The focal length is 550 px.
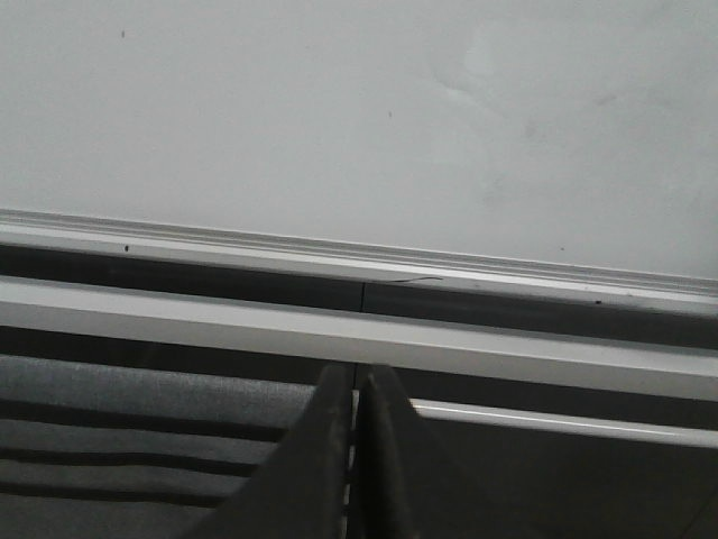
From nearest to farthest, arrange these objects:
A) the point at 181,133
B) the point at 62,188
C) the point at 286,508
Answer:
the point at 286,508 → the point at 181,133 → the point at 62,188

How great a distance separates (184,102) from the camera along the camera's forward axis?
0.735ft

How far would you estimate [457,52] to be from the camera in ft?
0.666

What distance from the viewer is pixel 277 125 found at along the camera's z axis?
226 mm

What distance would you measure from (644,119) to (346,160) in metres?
0.115

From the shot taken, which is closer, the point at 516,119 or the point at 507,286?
the point at 516,119

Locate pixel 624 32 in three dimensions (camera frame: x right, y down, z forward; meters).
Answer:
(0.092, -0.075, 0.194)

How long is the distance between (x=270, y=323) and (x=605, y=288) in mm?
157

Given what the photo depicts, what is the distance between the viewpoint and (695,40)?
0.634 feet

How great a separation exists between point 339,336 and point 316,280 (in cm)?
2.9

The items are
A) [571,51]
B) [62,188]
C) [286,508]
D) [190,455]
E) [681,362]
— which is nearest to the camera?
[286,508]

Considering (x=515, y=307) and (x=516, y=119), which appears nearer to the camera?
(x=516, y=119)

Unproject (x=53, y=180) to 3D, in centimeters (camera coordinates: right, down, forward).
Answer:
(-13.8, -3.0, 25.1)

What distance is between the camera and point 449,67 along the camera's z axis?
0.677 feet

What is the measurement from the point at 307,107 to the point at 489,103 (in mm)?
71

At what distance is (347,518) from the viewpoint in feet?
0.393

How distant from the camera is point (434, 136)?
22.2cm

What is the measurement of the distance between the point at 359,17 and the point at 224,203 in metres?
0.101

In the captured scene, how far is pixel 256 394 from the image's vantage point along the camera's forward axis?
1.047ft

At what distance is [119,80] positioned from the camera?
222mm

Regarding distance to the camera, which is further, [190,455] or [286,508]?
[190,455]

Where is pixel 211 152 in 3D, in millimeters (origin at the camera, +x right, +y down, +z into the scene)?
(-63, -40, 235)
